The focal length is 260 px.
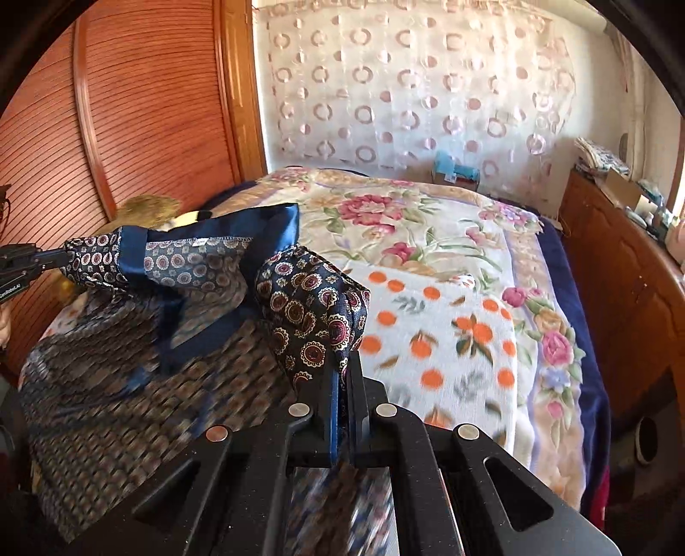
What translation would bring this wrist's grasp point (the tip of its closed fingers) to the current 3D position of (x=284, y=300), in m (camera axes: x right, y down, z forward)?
(-0.033, -0.031, 0.018)

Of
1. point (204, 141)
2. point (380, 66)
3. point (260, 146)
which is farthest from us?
point (260, 146)

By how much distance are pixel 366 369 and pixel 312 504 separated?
117mm

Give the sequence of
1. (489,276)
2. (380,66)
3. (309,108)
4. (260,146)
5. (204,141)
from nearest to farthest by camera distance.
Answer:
(489,276) < (204,141) < (380,66) < (309,108) < (260,146)

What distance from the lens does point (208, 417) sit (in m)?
0.164

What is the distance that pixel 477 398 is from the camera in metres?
0.182

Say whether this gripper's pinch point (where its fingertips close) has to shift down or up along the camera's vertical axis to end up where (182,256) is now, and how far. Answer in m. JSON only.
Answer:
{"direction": "up", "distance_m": 0.067}

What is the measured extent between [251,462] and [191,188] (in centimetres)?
118.8

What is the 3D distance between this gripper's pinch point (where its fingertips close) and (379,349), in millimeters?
100

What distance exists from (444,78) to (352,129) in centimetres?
77.2

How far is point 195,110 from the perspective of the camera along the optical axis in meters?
0.800

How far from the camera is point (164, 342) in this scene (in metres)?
0.216

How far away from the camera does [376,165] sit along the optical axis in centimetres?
179.5

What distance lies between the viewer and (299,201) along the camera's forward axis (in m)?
1.049

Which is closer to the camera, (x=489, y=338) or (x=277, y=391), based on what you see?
(x=277, y=391)

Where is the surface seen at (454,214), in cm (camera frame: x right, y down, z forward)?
(43.6, -29.6, 93.7)

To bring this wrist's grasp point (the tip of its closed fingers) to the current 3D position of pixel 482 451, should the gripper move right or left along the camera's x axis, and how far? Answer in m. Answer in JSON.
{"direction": "right", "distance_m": 0.037}

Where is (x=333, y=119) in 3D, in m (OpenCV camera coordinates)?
(-0.060, -1.252, 1.654)

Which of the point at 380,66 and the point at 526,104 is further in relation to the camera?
the point at 380,66

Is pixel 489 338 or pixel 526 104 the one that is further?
pixel 526 104

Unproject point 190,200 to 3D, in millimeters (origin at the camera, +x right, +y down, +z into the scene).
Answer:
(-652, -386, 963)

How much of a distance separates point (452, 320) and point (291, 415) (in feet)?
0.686

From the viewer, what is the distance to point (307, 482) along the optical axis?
5.42 inches

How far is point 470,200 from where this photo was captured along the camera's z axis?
101.9 cm

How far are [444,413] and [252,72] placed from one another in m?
2.351

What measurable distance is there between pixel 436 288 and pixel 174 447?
290mm

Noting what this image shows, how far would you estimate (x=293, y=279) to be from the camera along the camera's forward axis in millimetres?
151
